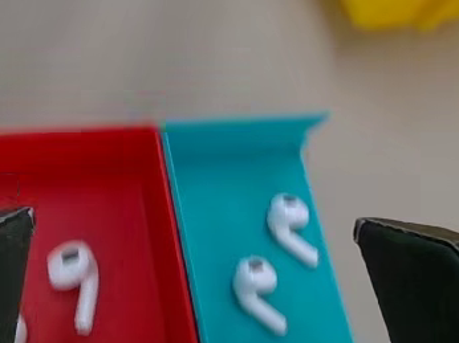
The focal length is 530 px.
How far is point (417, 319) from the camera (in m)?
0.082
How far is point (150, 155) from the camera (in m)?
0.203
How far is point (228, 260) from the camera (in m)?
0.214
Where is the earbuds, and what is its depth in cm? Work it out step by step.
Location: (269, 276)
Edge pixels: (249, 257), (264, 326)
Span in the image = sqrt((264 - 249)^2 + (326 - 257)^2) = 71 px
Physical span: about 2.7 cm
Depth = focal length * physical span / span in the image = 530 * 2.7 / 71 = 20.2 cm
